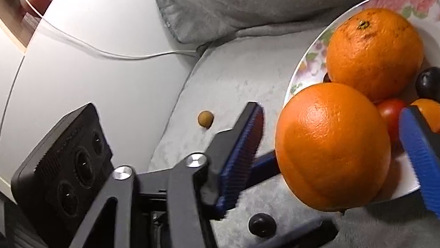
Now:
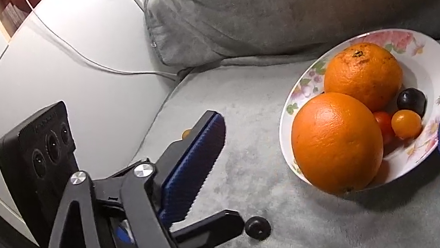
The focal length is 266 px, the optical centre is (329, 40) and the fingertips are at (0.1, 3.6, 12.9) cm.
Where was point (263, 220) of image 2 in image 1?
[268, 217]
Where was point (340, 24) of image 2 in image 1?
out of view
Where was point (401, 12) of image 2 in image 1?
out of view
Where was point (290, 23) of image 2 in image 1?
out of view
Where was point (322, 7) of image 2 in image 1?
out of view
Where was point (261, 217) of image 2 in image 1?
[266, 214]
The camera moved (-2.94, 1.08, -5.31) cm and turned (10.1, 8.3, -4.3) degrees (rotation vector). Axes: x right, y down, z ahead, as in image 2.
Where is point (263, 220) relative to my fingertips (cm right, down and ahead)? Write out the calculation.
Match in image 1: (268, 217)
Lens distortion: noticeable, but triangulation still works here
Corrected for the turn = (268, 217) rotated by (-10.1, -8.3, 4.3) degrees = (194, 299)
Disparity in y = 299 - 220 = 79 px
Pixels from centre = 299 - 40 = 259 px
Depth = (focal length * move down - pixels from centre * move ahead) / disparity = (266 * 1.08 - 259 * (-5.31)) / 79 = (287.28 - (-1375.29)) / 79 = 1662.57 / 79 = 21.0 cm
Right of the camera: about -6.5 cm
Down from the camera: about 17.5 cm
Offset = (right, down, depth) - fingertips = (-6.5, 17.5, 21.0) - (0.1, 3.6, 12.9) = (-6.6, 13.9, 8.1) cm
Between the fingers? no
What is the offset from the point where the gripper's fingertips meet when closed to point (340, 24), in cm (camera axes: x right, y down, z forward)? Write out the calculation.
Match in image 1: out of view, so can't triangulate
Estimated depth: about 30.9 cm
Right of the camera = (x - centre x) * depth / focal length = (340 - 329) * 30.9 / 266 = 1.3 cm
Down from the camera = (y - centre y) * depth / focal length = (24 - 40) * 30.9 / 266 = -1.9 cm
Offset = (right, down, depth) - fingertips = (1.3, -1.9, 30.9) - (0.1, 3.6, 12.9) = (1.2, -5.5, 18.0) cm
Between the fingers? no
